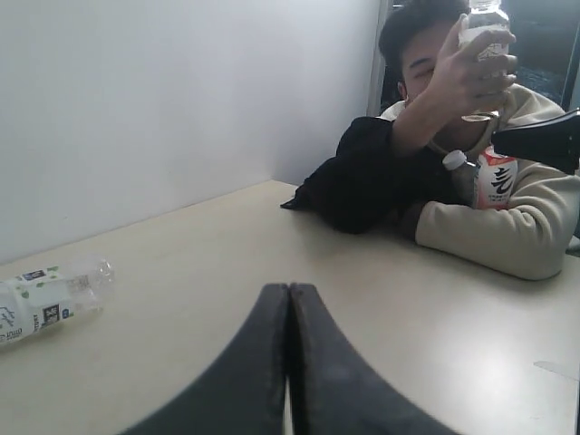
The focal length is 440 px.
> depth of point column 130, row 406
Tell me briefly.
It's 16.0 in away.
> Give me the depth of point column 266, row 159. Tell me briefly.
It's about 42.6 in away.
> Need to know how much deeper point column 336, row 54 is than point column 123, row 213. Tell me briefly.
Around 16.5 in, I think.
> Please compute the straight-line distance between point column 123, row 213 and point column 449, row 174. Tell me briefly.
23.4 in
